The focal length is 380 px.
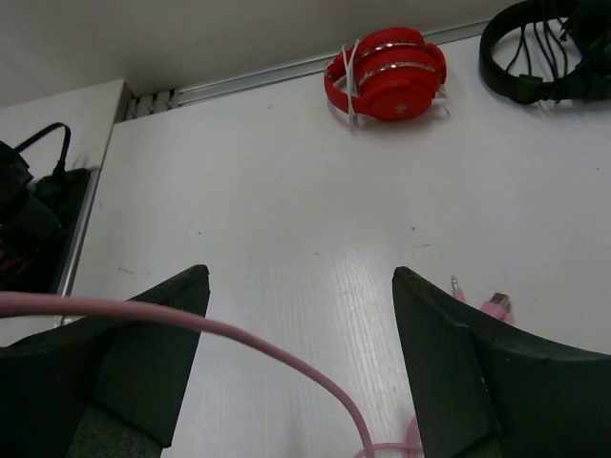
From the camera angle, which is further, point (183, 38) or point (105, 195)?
point (183, 38)

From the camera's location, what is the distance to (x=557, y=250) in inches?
13.02

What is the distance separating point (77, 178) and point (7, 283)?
0.153m

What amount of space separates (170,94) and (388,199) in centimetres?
41.5

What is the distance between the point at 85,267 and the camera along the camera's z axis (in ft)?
1.369

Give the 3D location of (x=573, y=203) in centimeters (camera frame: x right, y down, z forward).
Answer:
(24.7, -2.1, 35.3)

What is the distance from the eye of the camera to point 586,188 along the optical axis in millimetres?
358

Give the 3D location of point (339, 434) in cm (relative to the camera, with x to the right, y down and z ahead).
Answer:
(1.9, 15.9, 28.3)

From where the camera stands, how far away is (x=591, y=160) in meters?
0.374

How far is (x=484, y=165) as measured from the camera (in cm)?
39.4

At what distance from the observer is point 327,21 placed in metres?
0.563

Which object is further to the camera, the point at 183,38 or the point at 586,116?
the point at 183,38

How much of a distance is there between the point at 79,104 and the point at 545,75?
0.666 m

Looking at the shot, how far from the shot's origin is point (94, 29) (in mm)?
541

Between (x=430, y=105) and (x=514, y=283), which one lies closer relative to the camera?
(x=514, y=283)

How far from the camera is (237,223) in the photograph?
0.413m

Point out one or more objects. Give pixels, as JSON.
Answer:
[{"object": "cable", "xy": [287, 356]}]

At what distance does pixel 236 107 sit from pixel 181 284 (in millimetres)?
450
